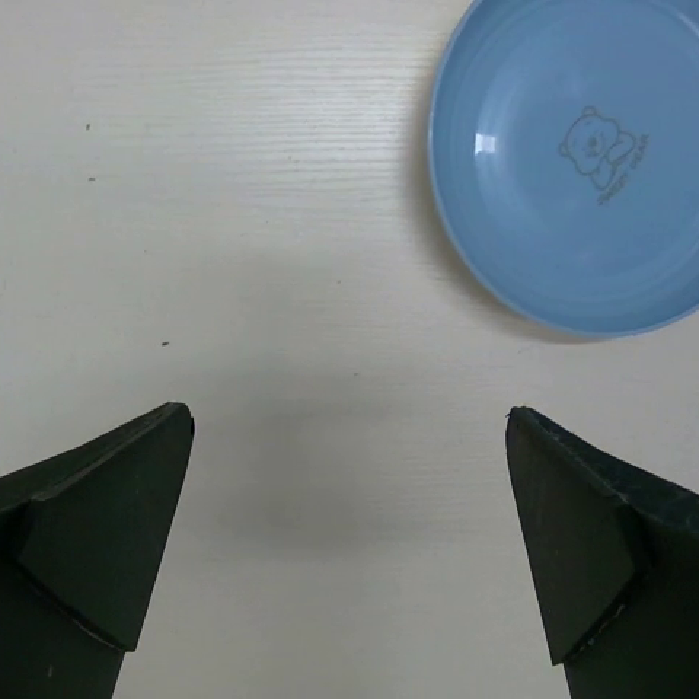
Question: How far laterally do the gripper fingers have to travel to be aligned with the blue plate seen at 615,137, in cm? Use a full sentence.
Answer: To be in line with the blue plate, the fingertips should slide 13.8 centimeters right.

Question: How far does the arm still need to advance before the fingertips are even with the blue plate, in cm? Use a full sentence.
Answer: The forward offset of the blue plate from the gripper's fingertips along the gripper's axis is 20.3 centimeters.

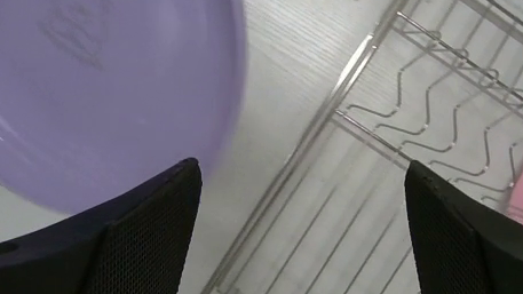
Question: How far laterally do the gripper fingers have to travel to be aligned with the dish rack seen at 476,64, in cm? Use a full sentence.
Answer: To be in line with the dish rack, the fingertips should slide 15.8 centimeters right.

Question: How far does the arm still need to advance before the fingertips are even with the dish rack, in cm? Use a full sentence.
Answer: The forward offset of the dish rack from the gripper's fingertips along the gripper's axis is 24.0 centimeters.

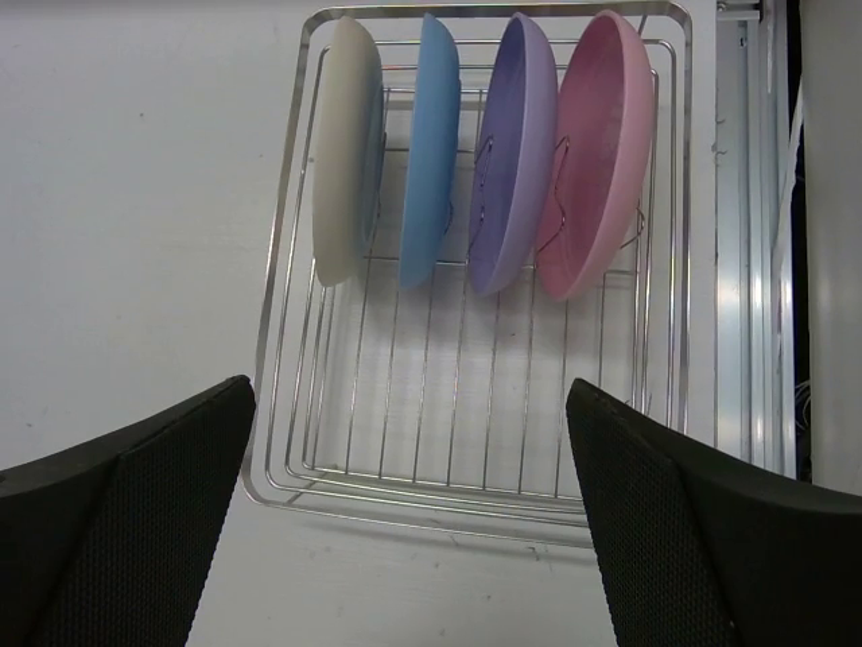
Question: How far laterally do the gripper fingers have to travel to be aligned with the light purple plate seen at 528,81, in cm? Use a full sentence.
Answer: To be in line with the light purple plate seen at 528,81, the fingertips should slide 6.0 centimeters right.

Question: How far does the arm still need to advance before the fingertips are even with the light purple plate seen at 528,81, in cm? Use a full sentence.
Answer: The forward offset of the light purple plate seen at 528,81 from the gripper's fingertips along the gripper's axis is 21.9 centimeters.

